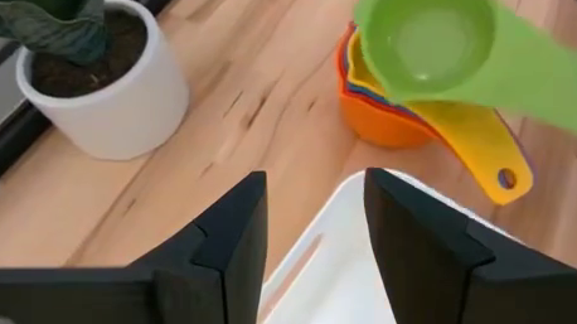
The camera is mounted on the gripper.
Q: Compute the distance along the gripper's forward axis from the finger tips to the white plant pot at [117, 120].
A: 6.3 inches ahead.
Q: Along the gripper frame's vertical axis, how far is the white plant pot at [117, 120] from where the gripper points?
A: You'd move 1.6 inches down.
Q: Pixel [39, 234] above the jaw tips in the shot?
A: No.
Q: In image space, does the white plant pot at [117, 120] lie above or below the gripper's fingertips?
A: The white plant pot at [117, 120] appears above the gripper's fingertips in the image.
